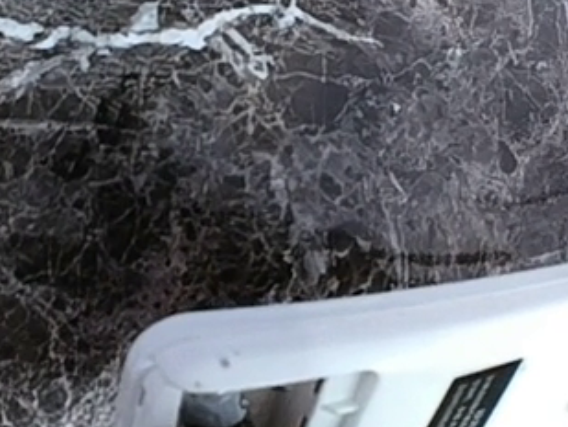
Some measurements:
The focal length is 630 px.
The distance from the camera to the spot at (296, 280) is 20.5 cm.
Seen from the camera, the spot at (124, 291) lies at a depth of 16.8 cm.
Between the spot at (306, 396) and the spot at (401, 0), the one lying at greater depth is the spot at (401, 0).
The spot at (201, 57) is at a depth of 19.4 cm.
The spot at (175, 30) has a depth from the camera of 19.0 cm.
